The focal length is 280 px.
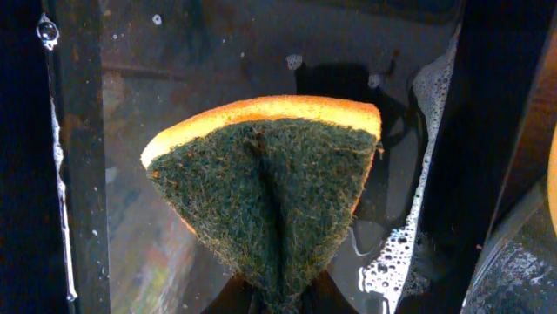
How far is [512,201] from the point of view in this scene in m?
0.109

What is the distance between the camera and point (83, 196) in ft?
0.468

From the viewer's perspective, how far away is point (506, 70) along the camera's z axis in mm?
79

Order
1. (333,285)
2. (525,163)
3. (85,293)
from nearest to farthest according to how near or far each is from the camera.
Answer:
1. (333,285)
2. (525,163)
3. (85,293)

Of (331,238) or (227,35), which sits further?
(227,35)

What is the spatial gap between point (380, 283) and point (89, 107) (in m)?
0.157

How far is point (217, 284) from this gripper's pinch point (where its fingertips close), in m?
0.065

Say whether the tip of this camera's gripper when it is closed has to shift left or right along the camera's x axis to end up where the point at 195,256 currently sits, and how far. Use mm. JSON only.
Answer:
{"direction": "left", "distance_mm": 42}

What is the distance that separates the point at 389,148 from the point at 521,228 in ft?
0.199

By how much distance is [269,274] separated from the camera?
7.3cm

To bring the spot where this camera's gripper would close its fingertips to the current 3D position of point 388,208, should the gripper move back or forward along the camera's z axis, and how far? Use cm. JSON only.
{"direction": "forward", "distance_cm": 2.4}

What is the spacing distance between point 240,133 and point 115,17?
0.093 m

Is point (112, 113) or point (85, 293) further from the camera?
point (85, 293)

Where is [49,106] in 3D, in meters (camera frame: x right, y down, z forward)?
(-0.109, -0.024, 0.132)

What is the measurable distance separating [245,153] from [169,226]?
8.7 cm

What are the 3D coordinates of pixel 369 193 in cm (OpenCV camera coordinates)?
(3.8, 1.5, 12.0)

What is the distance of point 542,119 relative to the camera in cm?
10.6

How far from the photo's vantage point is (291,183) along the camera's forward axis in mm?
73

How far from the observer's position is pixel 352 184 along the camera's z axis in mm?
72

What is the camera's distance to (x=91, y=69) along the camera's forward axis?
0.415 feet

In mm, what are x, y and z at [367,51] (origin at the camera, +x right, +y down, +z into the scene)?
(33, -40, 108)

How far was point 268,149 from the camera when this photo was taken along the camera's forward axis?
74 mm

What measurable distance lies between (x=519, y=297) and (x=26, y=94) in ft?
0.756

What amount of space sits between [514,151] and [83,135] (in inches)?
6.63

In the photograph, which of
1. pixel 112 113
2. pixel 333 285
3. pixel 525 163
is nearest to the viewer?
pixel 333 285

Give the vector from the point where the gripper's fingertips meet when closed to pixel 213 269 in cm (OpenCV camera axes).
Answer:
(-3.3, 2.2, 4.6)

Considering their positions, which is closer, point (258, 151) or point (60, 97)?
point (258, 151)
